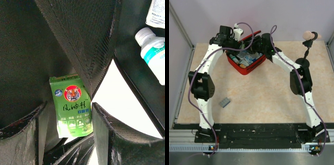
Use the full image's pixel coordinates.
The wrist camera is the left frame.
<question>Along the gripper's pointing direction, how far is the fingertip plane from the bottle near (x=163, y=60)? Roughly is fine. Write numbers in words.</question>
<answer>nine centimetres</answer>
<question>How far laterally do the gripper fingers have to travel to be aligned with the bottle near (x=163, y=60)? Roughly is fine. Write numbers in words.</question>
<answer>right: fourteen centimetres</answer>
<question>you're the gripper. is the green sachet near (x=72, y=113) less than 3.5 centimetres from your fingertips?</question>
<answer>yep</answer>
